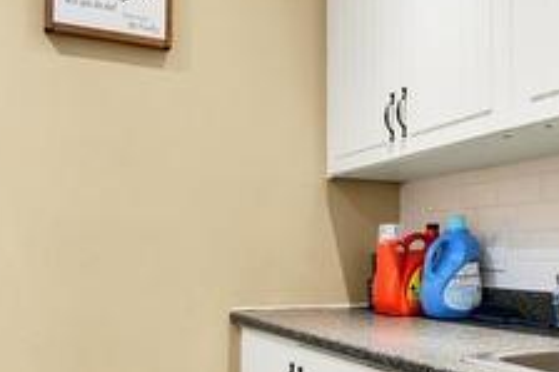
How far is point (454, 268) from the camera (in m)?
1.910
